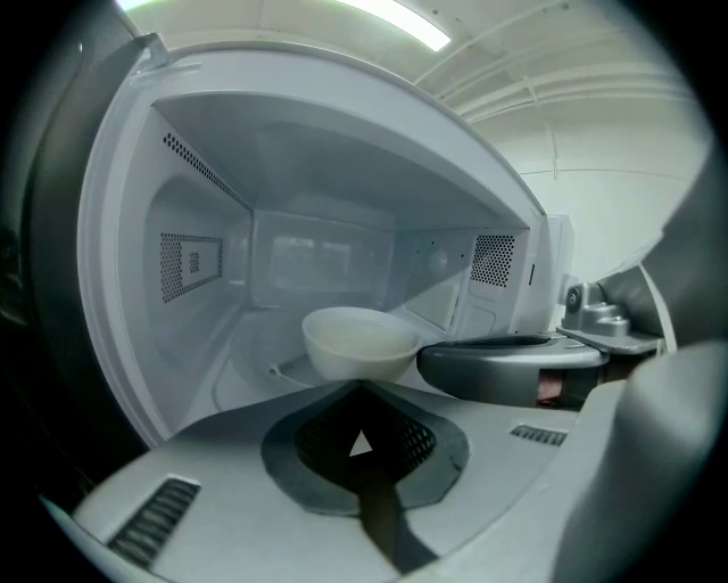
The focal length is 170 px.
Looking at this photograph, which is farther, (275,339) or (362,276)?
(362,276)

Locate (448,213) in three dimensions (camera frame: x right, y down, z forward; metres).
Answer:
(0.092, -0.084, 0.167)

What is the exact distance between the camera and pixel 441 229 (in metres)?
0.236

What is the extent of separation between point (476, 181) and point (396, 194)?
7.7 centimetres

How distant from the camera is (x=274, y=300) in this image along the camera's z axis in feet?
0.998

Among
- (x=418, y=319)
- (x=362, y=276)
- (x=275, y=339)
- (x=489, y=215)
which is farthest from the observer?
(x=362, y=276)

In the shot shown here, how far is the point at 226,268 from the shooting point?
21.9 cm

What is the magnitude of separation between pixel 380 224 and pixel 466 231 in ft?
0.516

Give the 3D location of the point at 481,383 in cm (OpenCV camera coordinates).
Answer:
(5.6, 4.4, 6.7)

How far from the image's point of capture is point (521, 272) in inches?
5.39

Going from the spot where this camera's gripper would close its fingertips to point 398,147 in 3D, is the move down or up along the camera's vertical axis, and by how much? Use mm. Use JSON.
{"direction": "up", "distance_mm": 126}

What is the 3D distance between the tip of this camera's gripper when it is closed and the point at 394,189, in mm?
147

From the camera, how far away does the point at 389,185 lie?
13.0cm

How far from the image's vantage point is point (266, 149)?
0.086 m

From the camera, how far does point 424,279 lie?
0.270 meters

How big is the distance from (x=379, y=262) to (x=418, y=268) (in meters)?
0.103

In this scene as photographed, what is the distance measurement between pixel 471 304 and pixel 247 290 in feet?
1.132

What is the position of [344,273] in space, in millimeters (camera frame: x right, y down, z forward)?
(-40, -34, 352)

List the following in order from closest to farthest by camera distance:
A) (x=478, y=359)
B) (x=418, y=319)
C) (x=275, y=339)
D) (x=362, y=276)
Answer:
(x=478, y=359), (x=275, y=339), (x=418, y=319), (x=362, y=276)

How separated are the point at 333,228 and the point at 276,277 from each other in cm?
14.3

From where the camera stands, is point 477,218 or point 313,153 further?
point 477,218

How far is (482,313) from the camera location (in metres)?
0.175

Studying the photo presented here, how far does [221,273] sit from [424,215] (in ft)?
0.950

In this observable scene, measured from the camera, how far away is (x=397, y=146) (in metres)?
0.072

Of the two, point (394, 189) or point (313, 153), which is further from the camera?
point (394, 189)

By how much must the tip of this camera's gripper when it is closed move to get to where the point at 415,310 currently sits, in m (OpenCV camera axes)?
(0.081, -0.019, 0.177)

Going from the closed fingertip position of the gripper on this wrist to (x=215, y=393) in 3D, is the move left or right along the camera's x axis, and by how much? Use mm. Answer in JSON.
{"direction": "left", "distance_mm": 123}
